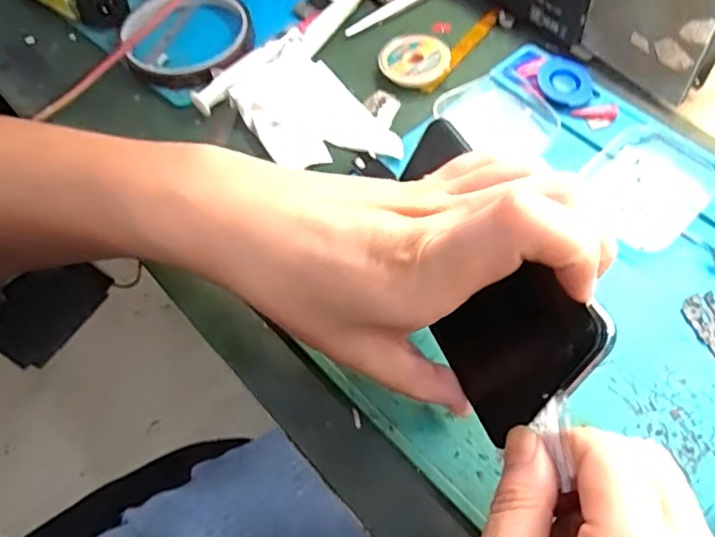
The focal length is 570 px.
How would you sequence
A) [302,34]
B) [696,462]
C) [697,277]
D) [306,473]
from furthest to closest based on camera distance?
[306,473] > [302,34] > [697,277] > [696,462]

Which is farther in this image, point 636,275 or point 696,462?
point 636,275

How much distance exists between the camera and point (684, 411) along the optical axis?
243 millimetres

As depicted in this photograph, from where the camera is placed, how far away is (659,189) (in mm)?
306

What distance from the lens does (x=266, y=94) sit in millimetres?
386

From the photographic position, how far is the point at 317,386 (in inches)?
11.05

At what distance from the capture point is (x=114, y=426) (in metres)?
1.121

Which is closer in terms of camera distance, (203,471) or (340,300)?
(340,300)

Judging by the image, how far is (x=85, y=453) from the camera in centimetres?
110.3

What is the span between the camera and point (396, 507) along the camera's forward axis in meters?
0.246

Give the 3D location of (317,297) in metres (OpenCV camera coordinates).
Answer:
(-0.013, 0.011, 0.207)

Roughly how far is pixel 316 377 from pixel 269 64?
21.8 cm

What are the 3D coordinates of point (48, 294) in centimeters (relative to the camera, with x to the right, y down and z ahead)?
(-59.9, 5.9, 123.8)

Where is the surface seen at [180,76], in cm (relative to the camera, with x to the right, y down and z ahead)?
(-10.9, -12.0, 39.8)

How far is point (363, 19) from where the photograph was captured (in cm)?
41.6

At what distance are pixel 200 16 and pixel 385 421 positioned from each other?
31.9cm

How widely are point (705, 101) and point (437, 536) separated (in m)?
0.314

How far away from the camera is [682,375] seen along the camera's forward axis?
252 millimetres

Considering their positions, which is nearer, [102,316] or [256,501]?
[256,501]

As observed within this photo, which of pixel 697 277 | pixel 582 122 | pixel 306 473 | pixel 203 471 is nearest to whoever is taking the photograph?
pixel 697 277

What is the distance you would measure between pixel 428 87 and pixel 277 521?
0.331 meters

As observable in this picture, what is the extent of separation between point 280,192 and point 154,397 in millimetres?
1019

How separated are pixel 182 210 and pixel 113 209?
0.033 meters
